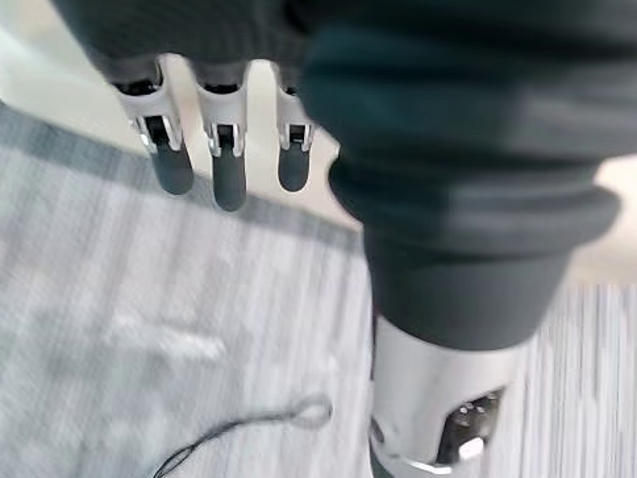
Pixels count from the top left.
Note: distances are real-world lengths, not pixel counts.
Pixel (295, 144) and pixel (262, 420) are 58.6 centimeters apart.
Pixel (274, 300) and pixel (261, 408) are 17.9 centimeters apart.
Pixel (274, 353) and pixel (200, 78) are 57.2 centimeters apart.
